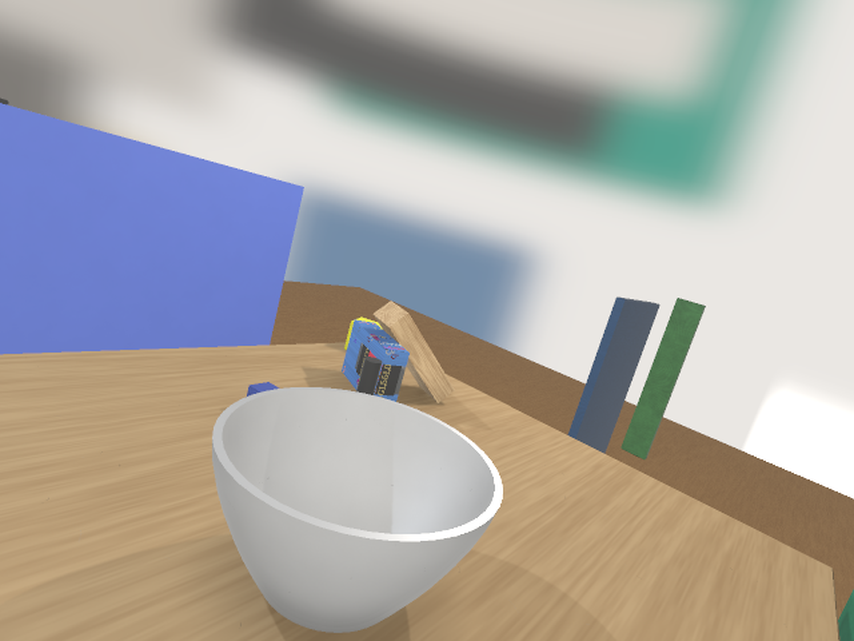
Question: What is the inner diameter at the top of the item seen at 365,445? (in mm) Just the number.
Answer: 164

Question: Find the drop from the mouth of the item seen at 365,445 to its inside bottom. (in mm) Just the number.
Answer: 88

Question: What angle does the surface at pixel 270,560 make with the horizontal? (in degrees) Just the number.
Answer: 68

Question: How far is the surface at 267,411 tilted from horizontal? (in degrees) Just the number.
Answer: 77

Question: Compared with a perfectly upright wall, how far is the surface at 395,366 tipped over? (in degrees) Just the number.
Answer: 0

